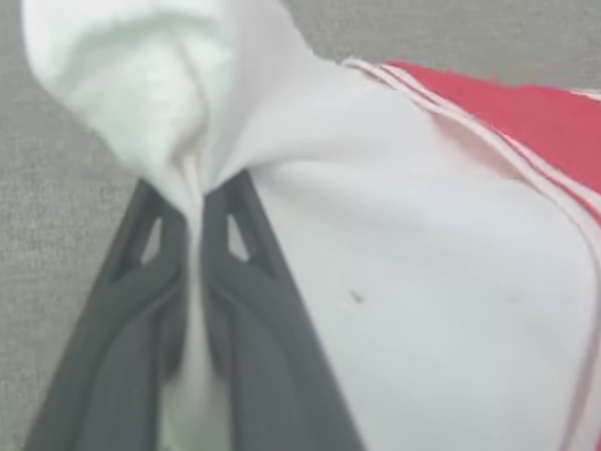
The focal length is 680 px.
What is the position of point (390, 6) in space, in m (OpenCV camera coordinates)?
(0.041, -0.102, 0.313)

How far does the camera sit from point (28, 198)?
0.722 feet

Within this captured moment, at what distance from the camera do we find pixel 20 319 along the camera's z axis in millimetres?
200

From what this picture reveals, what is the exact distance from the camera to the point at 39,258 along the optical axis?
0.693 ft

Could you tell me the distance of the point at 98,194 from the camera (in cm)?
22.7

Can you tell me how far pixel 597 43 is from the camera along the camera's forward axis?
32.7 centimetres

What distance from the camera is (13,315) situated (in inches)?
7.91

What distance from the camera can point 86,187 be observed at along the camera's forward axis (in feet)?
0.75

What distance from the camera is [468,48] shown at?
0.30 metres

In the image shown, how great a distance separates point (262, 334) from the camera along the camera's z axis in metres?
0.08
